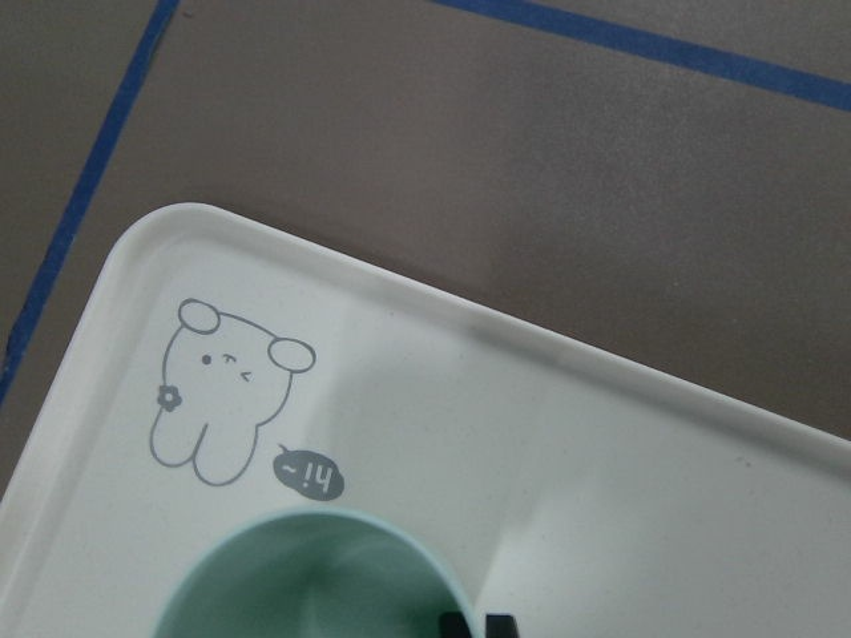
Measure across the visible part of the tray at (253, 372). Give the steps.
Physical span ≈ 27.4 cm
Edges: (37, 420), (789, 420)
Span in pixels = 789 - 37 = 752 px
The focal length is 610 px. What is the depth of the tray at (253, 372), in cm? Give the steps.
Depth = focal length * physical span / span in pixels = 610 * 27.4 / 752 = 22.2 cm
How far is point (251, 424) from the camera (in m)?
0.232
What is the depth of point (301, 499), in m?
0.225
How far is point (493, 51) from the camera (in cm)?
24.1
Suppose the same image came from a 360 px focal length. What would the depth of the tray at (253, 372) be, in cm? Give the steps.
Depth = focal length * physical span / span in pixels = 360 * 27.4 / 752 = 13.1 cm
